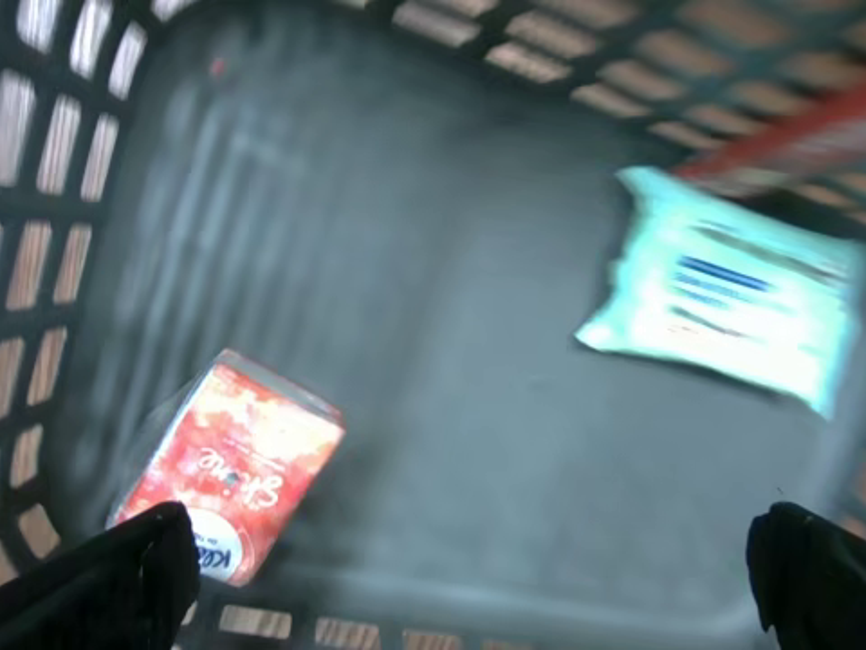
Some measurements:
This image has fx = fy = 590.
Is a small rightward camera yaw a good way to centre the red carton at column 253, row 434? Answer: no
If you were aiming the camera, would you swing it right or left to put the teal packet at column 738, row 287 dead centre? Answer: right
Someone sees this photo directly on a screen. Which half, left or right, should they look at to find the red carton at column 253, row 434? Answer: left
